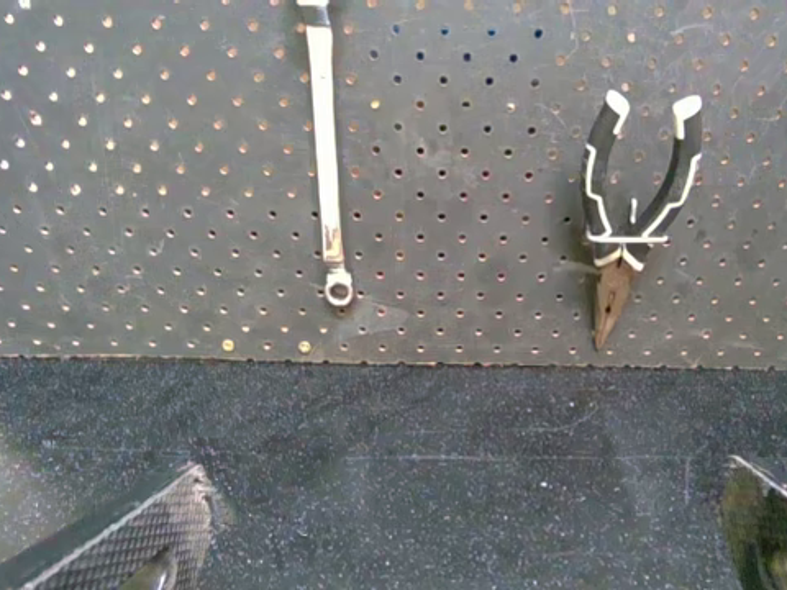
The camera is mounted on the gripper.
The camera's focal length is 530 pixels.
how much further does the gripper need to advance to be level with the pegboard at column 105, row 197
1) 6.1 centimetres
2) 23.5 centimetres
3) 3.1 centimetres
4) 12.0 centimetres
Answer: 2)
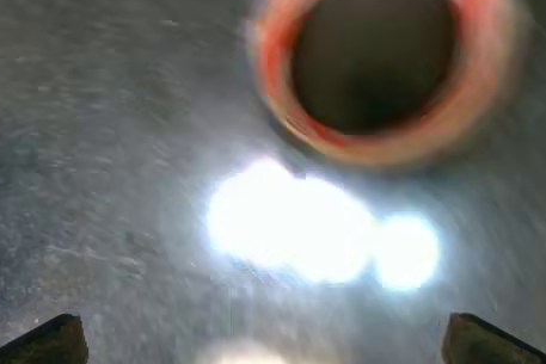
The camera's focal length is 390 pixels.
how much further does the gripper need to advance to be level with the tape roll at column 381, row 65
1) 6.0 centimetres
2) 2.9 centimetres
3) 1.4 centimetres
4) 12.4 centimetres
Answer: 4)
